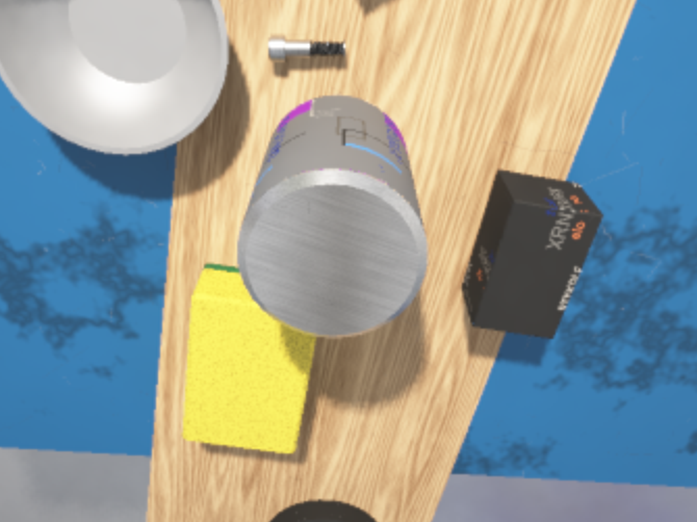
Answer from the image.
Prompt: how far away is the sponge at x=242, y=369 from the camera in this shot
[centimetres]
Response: 37 centimetres, roughly.

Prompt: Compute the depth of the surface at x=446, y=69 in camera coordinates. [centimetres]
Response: About 33 centimetres.

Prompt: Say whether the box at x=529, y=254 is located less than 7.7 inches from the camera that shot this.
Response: no

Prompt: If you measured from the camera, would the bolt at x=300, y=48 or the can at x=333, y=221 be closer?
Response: The can is in front.

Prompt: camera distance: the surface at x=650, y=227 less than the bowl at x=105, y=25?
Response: no

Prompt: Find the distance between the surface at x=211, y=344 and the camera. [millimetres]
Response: The depth is 362 millimetres.

